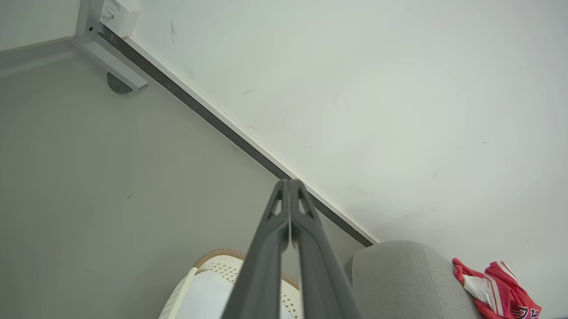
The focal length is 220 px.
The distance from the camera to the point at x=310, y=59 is 0.589 m.
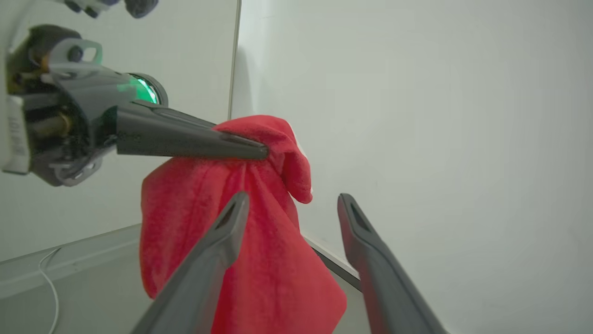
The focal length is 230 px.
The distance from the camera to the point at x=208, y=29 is 0.678 m.
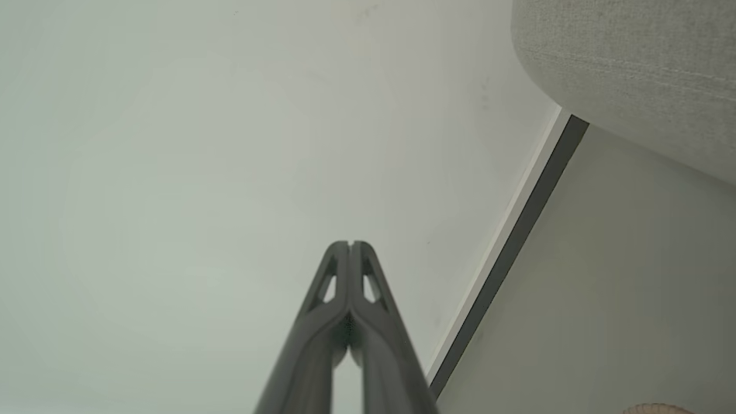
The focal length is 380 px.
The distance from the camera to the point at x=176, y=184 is 0.644 m.
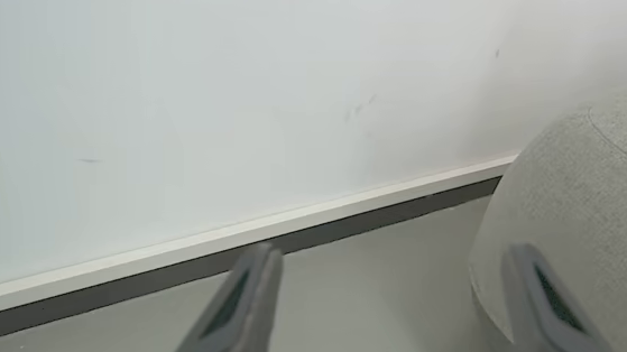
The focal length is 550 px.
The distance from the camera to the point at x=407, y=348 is 0.629 m.
